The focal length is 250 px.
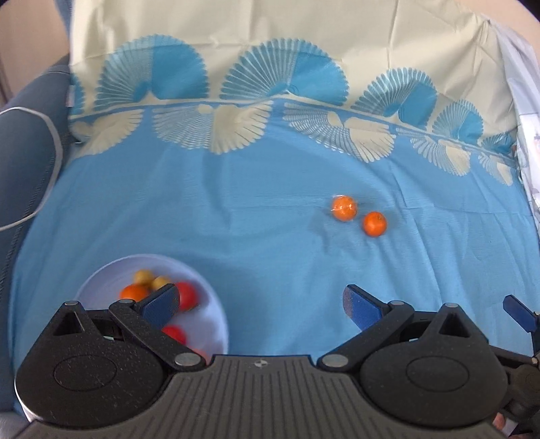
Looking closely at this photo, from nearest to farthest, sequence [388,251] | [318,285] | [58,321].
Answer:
[58,321] → [318,285] → [388,251]

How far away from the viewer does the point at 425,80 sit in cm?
42.2

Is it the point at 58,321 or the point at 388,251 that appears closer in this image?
the point at 58,321

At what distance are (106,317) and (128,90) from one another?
0.521 meters

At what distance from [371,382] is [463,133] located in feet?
2.848

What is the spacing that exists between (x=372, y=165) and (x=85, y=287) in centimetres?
50.2

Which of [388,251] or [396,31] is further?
[396,31]

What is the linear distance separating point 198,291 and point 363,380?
0.806ft

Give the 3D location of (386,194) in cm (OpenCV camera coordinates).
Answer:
(21.7, -5.7, 40.3)

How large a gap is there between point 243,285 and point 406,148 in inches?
18.51

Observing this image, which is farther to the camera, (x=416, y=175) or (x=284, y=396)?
(x=416, y=175)

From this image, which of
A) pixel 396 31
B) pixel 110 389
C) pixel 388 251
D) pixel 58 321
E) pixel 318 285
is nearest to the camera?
pixel 110 389

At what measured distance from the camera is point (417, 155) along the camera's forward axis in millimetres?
480

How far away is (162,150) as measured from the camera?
0.406m

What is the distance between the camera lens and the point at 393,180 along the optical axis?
423 mm

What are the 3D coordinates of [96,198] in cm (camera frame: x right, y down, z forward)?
(-26.9, -4.5, 34.0)

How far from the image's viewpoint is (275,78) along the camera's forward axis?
1.500 feet

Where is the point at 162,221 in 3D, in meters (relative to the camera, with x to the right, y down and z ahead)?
(-0.141, -0.007, 0.333)

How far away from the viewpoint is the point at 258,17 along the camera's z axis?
362 mm

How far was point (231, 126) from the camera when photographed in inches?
17.56

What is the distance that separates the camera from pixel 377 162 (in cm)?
44.4

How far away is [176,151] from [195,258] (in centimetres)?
20.4

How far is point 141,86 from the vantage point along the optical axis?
0.426 metres
